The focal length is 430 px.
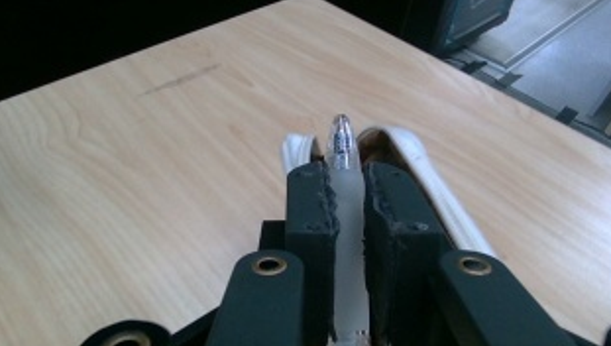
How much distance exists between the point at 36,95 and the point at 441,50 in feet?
4.717

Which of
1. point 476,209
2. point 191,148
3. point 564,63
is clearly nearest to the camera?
point 476,209

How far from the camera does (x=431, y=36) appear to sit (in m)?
1.453

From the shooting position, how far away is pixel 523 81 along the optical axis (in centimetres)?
164.0

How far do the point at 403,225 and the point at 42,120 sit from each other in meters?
0.392

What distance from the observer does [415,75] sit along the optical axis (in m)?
0.454

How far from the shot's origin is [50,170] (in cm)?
33.5

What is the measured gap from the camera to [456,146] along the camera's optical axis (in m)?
0.379

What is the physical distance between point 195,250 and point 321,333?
22.4 cm

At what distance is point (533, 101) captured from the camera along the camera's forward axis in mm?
1554

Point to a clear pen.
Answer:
(340, 148)

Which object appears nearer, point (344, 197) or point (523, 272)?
point (344, 197)

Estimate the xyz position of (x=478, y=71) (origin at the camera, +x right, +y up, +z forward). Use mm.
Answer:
(679, 397, 1664)

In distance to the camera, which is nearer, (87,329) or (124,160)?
(87,329)

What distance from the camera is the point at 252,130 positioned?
37.9cm

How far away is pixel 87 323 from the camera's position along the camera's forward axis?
0.253 metres

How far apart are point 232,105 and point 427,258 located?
0.348m

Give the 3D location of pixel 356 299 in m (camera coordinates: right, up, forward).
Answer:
(0.011, -0.027, 0.091)
